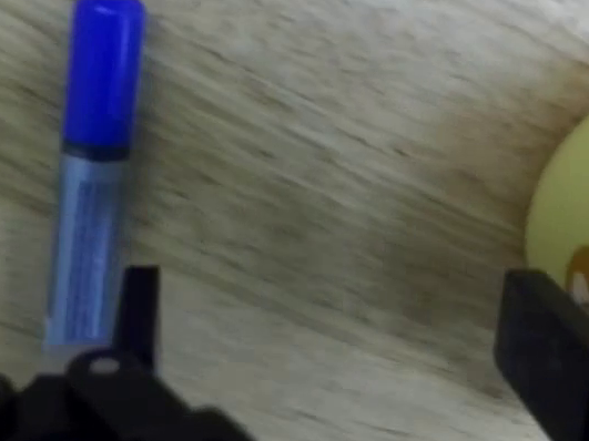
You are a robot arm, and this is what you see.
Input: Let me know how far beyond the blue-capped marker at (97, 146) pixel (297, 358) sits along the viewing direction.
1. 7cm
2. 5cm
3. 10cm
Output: 2
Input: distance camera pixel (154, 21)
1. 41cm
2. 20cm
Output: 2
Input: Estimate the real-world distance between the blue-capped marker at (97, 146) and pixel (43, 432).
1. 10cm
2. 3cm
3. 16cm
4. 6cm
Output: 1
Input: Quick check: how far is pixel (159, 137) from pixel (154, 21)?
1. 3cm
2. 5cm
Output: 1
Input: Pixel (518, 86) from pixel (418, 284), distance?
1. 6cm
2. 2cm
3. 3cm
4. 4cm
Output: 1
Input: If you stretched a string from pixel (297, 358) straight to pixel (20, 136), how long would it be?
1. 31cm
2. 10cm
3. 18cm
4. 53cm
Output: 2
